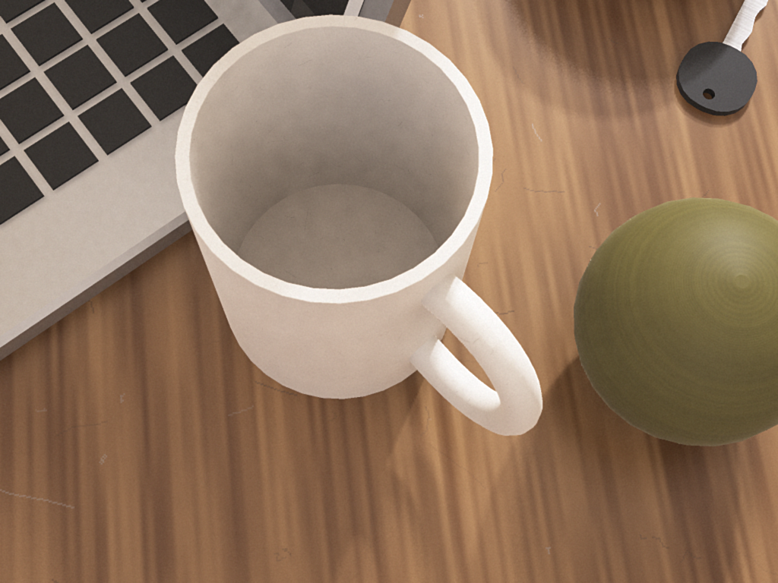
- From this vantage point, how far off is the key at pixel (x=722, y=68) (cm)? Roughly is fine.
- 35 centimeters.
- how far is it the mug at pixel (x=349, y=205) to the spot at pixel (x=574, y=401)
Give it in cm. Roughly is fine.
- 9 centimeters.
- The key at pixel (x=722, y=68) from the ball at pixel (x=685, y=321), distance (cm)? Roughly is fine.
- 13 centimeters.
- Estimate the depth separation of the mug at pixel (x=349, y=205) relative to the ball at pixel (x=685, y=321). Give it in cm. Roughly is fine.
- 7 centimeters.
